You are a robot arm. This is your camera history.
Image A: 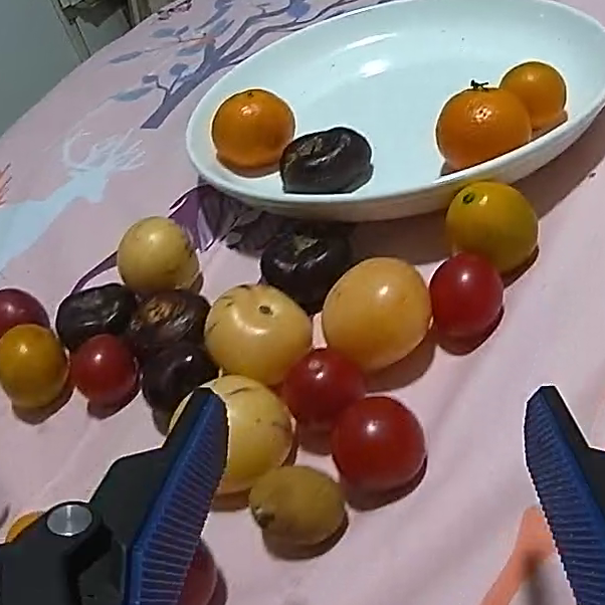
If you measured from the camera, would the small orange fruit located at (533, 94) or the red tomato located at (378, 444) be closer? The red tomato.
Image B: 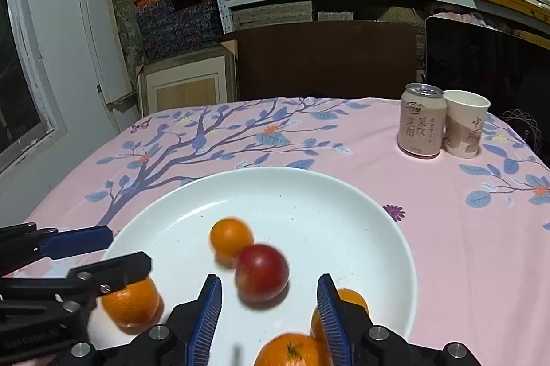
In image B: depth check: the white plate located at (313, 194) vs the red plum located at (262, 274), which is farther The white plate.
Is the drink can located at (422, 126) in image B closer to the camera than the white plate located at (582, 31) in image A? Yes.
